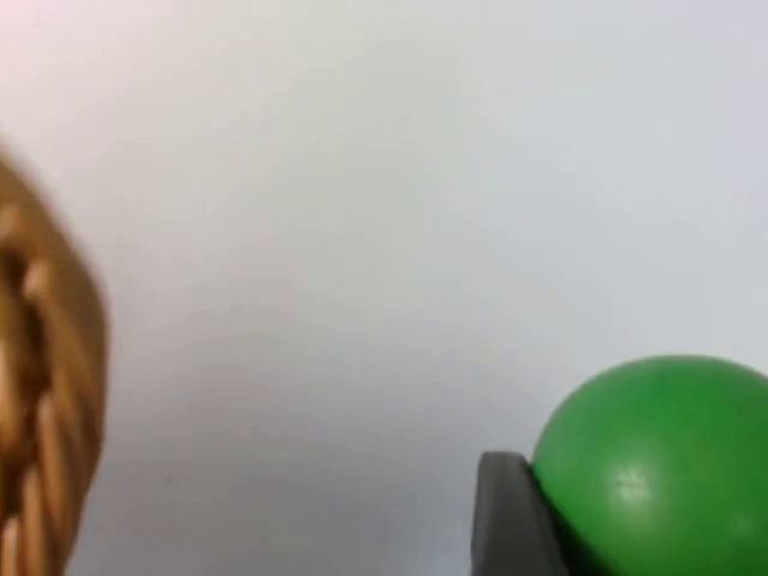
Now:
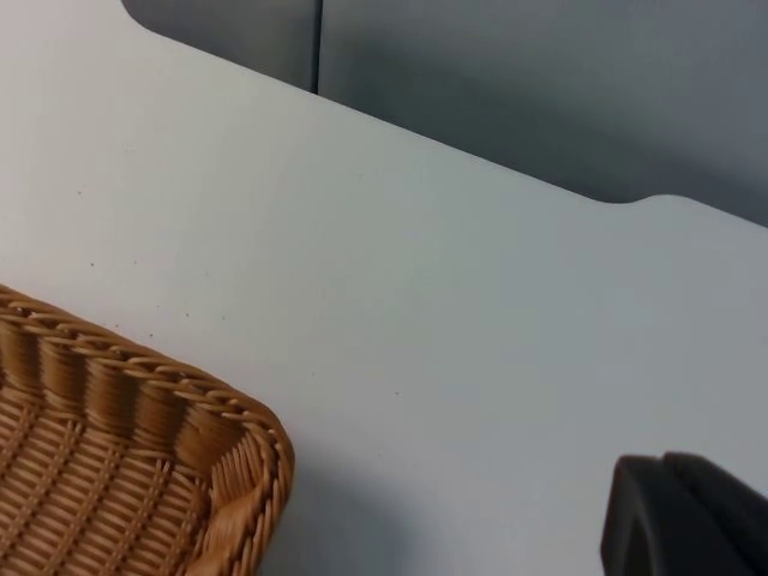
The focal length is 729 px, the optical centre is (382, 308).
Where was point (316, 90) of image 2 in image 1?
out of view
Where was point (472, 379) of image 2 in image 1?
[541, 94]
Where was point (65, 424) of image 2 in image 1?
out of view
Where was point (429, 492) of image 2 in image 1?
[478, 304]
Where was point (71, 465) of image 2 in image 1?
out of view
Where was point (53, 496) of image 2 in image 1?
out of view
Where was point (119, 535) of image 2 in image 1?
out of view
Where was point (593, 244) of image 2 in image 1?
out of view
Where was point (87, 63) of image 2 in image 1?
out of view
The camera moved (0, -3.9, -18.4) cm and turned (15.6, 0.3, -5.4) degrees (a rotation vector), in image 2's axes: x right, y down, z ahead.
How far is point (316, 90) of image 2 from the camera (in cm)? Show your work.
In image 1: out of view, so can't triangulate
Depth by eye ~ 56.9 cm
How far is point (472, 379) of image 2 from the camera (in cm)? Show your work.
In image 1: (541, 94)
Lens distortion: small
With the camera's turn undone = (541, 94) rotated by (-15.6, -0.3, 5.4) degrees = (541, 313)
Disparity in x = 541 - 472 = 69 px
Pixels from centre = 541 - 382 = 159 px
Depth = (focal length * move right - pixels from centre * move ahead) / disparity = (729 * 0 - 159 * (-18.4)) / 69 = (0 - (-2925.6)) / 69 = 2925.6 / 69 = 42.4 cm
